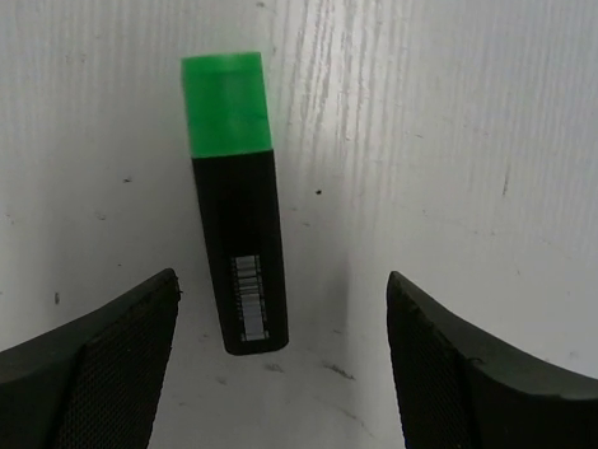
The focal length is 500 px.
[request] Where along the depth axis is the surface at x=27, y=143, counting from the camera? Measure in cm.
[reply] 17.1 cm
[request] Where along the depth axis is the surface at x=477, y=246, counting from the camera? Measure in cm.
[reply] 19.0 cm
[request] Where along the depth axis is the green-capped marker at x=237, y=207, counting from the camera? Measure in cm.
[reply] 16.8 cm
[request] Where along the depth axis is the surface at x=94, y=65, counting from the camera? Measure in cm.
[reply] 16.8 cm
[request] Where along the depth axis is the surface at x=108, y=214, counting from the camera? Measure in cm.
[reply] 17.8 cm
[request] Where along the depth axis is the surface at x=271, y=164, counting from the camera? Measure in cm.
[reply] 16.9 cm
